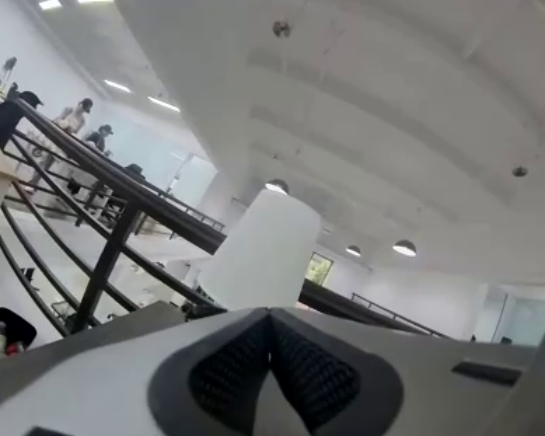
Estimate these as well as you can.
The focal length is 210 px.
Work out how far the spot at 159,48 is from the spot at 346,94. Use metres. approx. 2.52 m
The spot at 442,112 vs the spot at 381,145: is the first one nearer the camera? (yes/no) yes
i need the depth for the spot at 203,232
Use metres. approx. 0.66 m
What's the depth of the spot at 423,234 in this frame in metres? approx. 4.85 m
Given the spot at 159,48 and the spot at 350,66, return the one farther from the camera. the spot at 350,66
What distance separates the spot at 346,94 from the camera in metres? approx. 2.74 m
